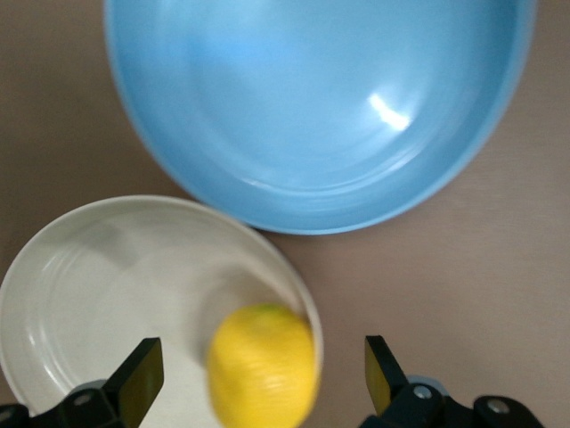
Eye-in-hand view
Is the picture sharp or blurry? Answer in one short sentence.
The picture is somewhat blurry and soft.
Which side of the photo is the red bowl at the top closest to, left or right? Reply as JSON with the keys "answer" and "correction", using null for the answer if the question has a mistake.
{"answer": null, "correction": "The bowl at the top is blue, not red."}
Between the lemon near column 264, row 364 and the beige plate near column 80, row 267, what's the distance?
13.2 cm.
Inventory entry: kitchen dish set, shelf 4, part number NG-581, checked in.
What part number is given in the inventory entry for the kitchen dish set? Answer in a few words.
NG-581
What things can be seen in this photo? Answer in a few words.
Blue bowl, off-white bowl, lemon, gripper fingers
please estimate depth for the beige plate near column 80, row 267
21.3 cm.
